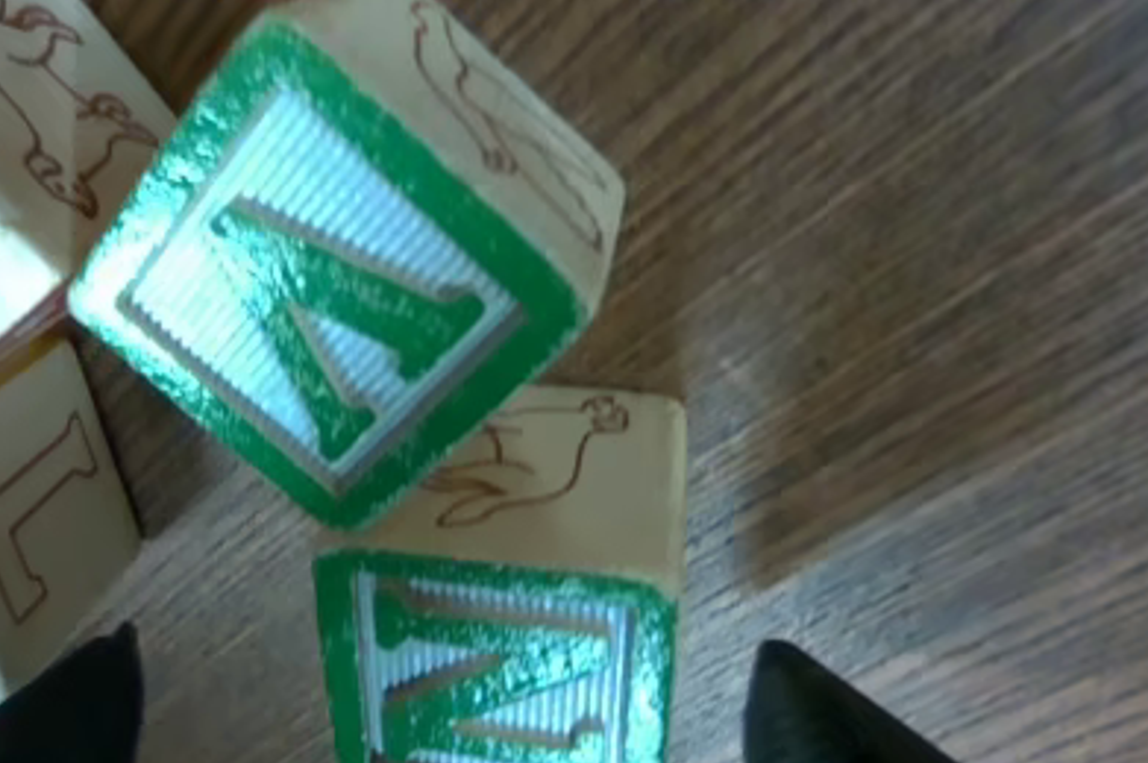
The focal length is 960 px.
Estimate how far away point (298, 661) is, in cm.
12.5
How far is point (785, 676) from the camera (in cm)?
8.5
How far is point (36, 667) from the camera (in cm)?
10.1
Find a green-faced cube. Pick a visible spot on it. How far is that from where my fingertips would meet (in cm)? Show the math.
Where the fingertips would meet: at (441, 685), depth ≈ 9.5 cm
Green-faced cube: at (494, 603), depth ≈ 7.5 cm
Ahead = object depth - fingertip depth = 7.5 - 9.5 = -2.0 cm
Right of the fingertips ≈ 0.4 cm
Down from the fingertips ≈ -1.4 cm
Straight-line distance = √(ahead² + right² + down²) = √((-2.0)² + 0.4² + (-1.4)²) = 2.5 cm
